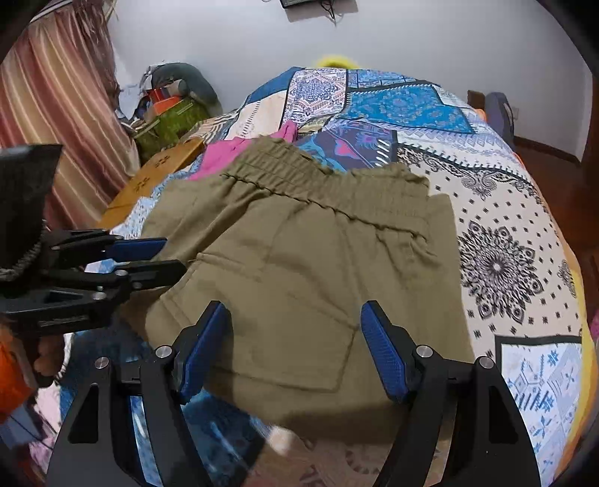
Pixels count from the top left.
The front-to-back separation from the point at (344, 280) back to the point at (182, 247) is 5 cm.
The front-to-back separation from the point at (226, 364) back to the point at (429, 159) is 13 cm.
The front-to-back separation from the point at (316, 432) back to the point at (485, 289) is 6 cm.
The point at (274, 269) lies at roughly 13 cm from the camera.
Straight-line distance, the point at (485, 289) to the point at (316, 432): 16 cm.
